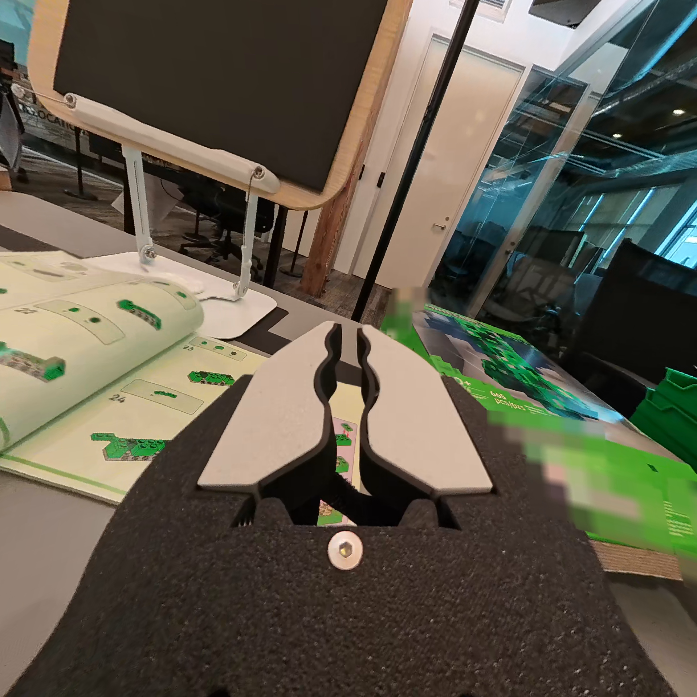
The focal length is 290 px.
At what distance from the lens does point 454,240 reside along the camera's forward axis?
11.336ft

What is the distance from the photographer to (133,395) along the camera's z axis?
0.213 meters

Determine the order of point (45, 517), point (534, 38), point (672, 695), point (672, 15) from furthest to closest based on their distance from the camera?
point (534, 38)
point (672, 15)
point (45, 517)
point (672, 695)

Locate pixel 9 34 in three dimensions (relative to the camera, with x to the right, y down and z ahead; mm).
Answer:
(-3928, -3638, 3390)

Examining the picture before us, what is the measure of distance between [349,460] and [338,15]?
395 mm

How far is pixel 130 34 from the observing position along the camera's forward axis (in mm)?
278

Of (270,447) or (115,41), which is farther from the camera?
(115,41)

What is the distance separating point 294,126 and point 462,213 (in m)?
3.515

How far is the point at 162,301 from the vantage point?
0.837 ft

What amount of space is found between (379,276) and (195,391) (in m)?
3.710

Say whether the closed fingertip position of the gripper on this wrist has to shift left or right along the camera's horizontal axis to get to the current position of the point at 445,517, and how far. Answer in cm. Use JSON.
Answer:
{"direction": "right", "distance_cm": 2.0}

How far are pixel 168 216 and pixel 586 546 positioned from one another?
4.187 metres

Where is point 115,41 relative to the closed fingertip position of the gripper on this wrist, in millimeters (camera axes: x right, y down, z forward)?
(-223, -284, 137)

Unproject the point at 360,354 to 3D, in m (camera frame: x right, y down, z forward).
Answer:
(0.005, 0.002, 0.118)

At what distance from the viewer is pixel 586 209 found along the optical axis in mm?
4345

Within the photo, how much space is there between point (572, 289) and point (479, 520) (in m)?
3.854

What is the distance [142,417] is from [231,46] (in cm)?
34.1

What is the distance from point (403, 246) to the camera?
3.575 metres

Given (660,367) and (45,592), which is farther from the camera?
(660,367)

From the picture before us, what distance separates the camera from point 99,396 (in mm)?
203

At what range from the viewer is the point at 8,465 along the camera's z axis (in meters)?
0.150

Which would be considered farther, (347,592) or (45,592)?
(45,592)

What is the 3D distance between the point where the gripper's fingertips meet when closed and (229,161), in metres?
0.241

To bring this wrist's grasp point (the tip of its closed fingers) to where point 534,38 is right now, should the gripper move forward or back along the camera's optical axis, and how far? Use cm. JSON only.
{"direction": "forward", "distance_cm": 247.0}

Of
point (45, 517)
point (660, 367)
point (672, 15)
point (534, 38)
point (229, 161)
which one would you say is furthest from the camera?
point (534, 38)

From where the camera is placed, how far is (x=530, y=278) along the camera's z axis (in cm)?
306.3

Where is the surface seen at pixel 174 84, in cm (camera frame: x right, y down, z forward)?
(-16.8, -25.4, 28.1)
